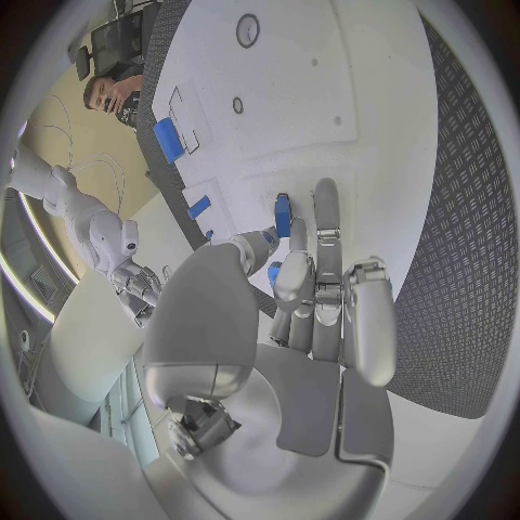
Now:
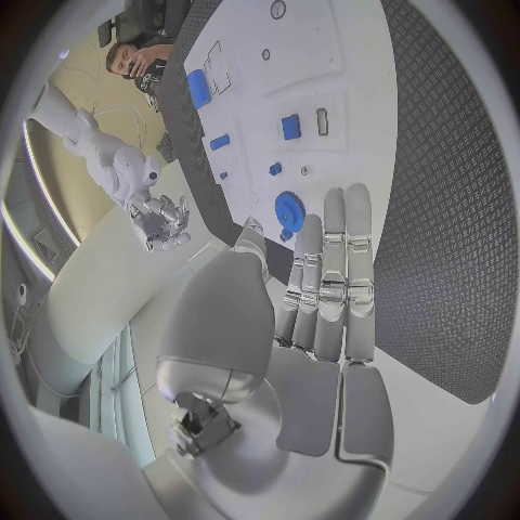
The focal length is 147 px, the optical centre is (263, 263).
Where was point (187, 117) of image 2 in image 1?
[165, 165]
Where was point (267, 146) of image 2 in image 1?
[253, 217]
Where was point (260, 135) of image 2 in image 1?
[244, 205]
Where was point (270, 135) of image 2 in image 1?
[255, 209]
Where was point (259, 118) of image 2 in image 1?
[240, 186]
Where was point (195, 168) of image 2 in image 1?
[182, 213]
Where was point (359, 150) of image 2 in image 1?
[369, 245]
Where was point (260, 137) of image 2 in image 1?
[244, 206]
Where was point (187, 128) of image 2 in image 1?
[167, 175]
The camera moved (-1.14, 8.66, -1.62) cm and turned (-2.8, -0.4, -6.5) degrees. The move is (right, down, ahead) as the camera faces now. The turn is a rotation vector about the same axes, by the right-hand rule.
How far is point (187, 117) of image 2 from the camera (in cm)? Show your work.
Same point in image 1: (165, 165)
Lens distortion: too large to triangulate
Estimated depth: about 31.2 cm
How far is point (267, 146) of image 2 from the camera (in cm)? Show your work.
Same point in image 1: (253, 217)
Lens distortion: too large to triangulate
Estimated depth: about 20.0 cm
